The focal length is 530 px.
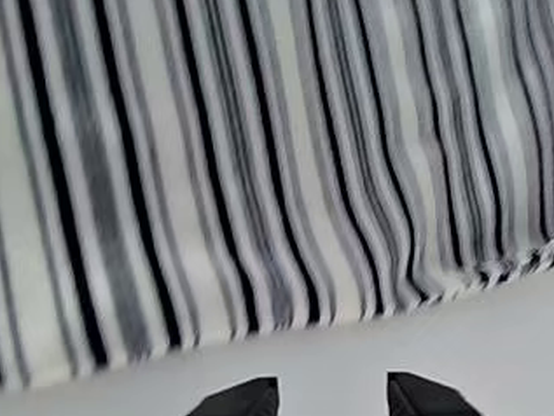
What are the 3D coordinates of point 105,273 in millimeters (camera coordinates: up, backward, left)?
(-17, -139, 42)

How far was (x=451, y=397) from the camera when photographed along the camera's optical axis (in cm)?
7.5

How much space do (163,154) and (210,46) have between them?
33 millimetres

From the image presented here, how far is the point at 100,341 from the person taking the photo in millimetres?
134

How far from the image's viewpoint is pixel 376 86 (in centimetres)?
16.9

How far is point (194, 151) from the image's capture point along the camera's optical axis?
15.2 centimetres

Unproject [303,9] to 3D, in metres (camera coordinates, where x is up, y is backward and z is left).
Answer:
(0.055, -0.168, -0.009)

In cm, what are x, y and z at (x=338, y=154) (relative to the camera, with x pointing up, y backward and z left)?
(1.5, -16.2, -1.8)

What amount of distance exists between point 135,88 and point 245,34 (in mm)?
34

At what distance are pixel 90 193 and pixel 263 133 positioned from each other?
4.8 centimetres

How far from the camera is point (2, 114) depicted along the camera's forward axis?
14.1 cm

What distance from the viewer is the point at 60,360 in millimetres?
132

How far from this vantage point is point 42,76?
14.6cm

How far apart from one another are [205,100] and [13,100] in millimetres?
44

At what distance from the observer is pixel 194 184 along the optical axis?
0.492 ft

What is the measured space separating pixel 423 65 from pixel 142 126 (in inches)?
3.41

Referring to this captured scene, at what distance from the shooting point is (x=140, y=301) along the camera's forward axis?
0.138m

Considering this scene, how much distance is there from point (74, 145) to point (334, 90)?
7.2 cm
